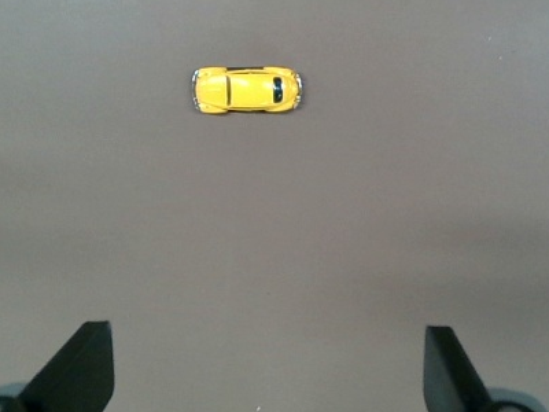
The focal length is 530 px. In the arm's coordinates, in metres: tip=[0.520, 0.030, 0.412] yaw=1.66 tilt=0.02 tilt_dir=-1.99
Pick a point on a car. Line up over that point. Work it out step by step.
Car: at (257, 87)
Where the gripper would land: (299, 158)
Gap right in the image ≈ -0.040 m
Gap up in the image ≈ 0.076 m
Image right, in the arm's axes = (cos(yaw), sin(yaw)) = (cos(1.66), sin(1.66)) = (-0.089, 0.996)
Image up, in the arm's axes = (-sin(yaw), cos(yaw)) = (-0.996, -0.089)
Move = gap right * image right + gap up * image up = -0.040 * (-0.089, 0.996) + 0.076 * (-0.996, -0.089) = (-0.072, -0.047) m
Goal = tip + move = (0.520, 0.030) + (-0.072, -0.047) = (0.448, -0.017) m
Length of the move = sqrt((-0.072)^2 + (-0.047)^2) = 0.086 m
Lined up before moving (within 0.02 m)? 0.086 >= 0.02, so no
